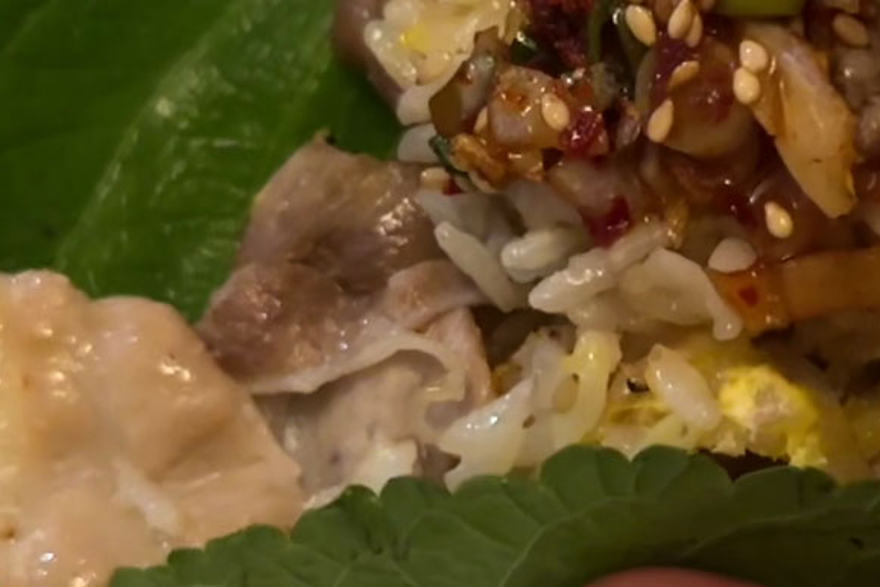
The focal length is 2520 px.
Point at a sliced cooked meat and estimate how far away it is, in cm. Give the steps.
Pixel: (348, 321)
Opposite edges: (310, 143), (383, 479)
Size in pixels = sqrt((383 - 310)**2 + (479 - 143)**2) = 344 px
True size ~ 4.0 cm
Depth = focal length * true size / size in pixels = 2520 * 4.0 / 344 = 29.3 cm
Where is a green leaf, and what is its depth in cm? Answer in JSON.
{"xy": [658, 517], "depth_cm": 25.3}
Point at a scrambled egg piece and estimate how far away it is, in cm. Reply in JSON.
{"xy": [754, 415], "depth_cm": 26.4}
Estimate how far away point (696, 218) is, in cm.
26.7
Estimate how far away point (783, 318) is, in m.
0.265
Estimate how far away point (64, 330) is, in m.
0.286
